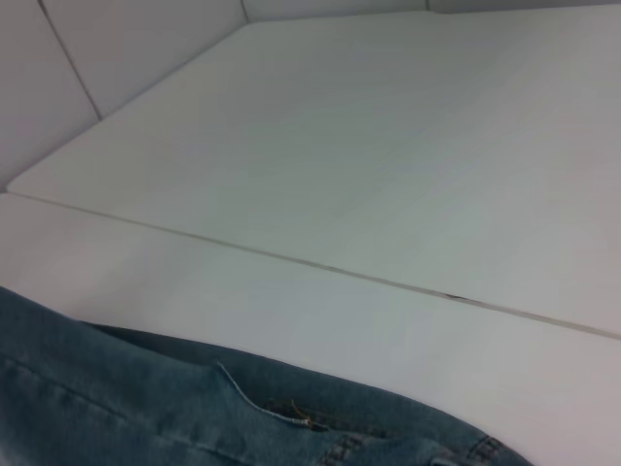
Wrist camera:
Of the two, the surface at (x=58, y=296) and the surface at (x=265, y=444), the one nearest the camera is the surface at (x=265, y=444).
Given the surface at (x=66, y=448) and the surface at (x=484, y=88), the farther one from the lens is the surface at (x=484, y=88).
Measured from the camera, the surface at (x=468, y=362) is 15.4 inches away.
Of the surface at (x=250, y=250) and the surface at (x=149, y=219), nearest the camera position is the surface at (x=250, y=250).
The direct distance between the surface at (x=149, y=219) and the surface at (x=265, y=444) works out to 14.2 inches.
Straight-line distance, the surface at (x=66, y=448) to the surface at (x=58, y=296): 8.5 inches.
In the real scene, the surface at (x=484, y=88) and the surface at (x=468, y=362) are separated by 16.0 inches, point to point.
